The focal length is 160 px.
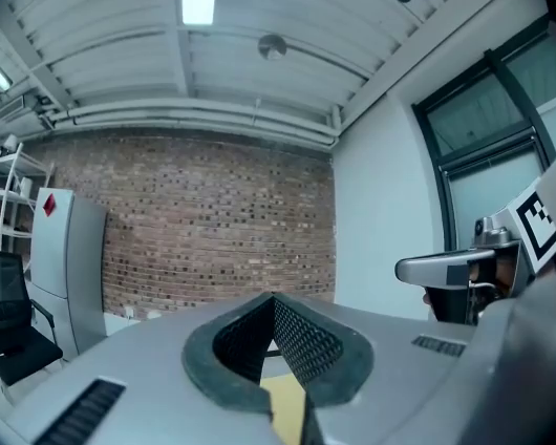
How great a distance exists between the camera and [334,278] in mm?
1828

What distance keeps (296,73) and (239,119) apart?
28.81 inches

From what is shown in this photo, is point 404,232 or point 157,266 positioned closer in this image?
point 404,232

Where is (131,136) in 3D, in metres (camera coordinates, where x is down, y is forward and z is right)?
(-0.962, 1.245, -1.656)

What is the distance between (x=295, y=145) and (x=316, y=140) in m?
0.31

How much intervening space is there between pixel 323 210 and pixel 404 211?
931mm

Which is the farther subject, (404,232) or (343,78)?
(343,78)

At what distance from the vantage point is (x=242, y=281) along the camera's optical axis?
150.4cm

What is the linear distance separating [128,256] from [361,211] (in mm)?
2366

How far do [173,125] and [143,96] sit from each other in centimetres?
58.5

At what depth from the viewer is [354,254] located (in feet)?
5.22

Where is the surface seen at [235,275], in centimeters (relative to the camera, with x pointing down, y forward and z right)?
(52.5, 148.9, -41.4)

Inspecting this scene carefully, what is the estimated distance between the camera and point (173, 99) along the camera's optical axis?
1.05 m

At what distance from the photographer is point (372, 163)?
138.5 cm

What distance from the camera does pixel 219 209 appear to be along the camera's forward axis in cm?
150.9

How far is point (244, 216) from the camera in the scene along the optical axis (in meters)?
1.58

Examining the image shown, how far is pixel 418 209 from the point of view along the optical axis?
37.68 inches

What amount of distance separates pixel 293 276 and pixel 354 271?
650 millimetres

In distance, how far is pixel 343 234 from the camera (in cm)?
177.5

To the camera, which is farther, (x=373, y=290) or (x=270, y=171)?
(x=270, y=171)

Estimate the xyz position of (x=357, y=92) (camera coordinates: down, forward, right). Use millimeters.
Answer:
(-1403, 1330, 884)
